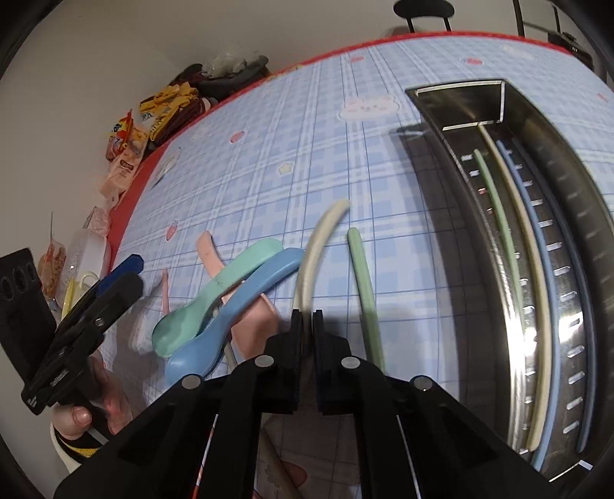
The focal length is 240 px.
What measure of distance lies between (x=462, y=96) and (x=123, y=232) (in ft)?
1.965

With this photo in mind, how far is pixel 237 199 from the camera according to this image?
8.93 inches

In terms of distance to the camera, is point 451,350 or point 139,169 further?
point 139,169

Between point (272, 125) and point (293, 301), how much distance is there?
0.230 meters

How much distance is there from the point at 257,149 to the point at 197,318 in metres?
0.196

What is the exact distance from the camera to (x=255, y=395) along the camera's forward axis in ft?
0.205

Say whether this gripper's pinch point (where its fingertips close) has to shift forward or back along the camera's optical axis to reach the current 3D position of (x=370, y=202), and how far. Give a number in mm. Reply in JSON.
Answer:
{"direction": "forward", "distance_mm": 26}

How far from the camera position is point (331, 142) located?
0.656 feet

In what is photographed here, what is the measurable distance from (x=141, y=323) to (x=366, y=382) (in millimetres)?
278

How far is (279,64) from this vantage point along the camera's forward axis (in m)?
0.874

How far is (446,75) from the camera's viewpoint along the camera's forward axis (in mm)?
175

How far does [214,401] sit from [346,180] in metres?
0.164

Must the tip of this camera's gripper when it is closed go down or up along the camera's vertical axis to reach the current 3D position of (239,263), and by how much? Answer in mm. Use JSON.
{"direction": "up", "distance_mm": 31}

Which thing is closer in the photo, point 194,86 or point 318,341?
point 318,341

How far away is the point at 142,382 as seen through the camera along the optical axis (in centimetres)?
19.1

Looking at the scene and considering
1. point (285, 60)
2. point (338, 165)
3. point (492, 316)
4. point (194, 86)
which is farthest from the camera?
point (285, 60)

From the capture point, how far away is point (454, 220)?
122 mm

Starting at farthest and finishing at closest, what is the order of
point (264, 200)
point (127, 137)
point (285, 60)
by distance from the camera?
point (285, 60), point (127, 137), point (264, 200)

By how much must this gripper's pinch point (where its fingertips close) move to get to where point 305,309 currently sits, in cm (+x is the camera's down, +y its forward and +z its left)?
(-0.6, 0.2, 0.1)

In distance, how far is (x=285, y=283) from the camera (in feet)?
0.522

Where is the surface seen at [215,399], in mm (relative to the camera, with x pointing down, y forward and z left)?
(48, 65, 30)

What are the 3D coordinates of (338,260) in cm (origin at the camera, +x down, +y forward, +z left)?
(0.3, 14.9, -2.1)

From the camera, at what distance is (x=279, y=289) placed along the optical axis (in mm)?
159

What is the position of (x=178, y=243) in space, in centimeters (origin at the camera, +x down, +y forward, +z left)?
(-1.4, 25.1, 15.0)

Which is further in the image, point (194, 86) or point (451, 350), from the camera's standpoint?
point (194, 86)

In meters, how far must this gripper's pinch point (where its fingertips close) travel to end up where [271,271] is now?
0.040

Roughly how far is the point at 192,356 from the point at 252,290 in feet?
0.241
